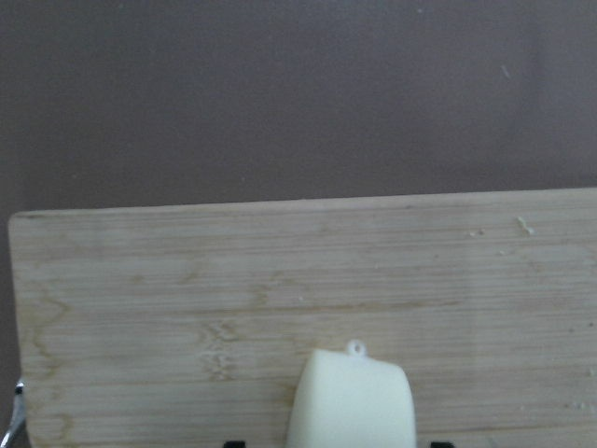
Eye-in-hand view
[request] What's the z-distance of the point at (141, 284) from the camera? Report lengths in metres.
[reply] 0.153 m
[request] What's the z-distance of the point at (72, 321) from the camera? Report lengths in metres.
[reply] 0.154 m
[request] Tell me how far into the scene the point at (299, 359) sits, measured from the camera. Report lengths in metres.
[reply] 0.155 m
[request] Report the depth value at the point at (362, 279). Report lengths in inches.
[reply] 6.1 in
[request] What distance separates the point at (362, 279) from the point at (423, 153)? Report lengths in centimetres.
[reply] 5.7 cm
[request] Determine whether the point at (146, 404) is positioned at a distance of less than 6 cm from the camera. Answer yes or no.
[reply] no
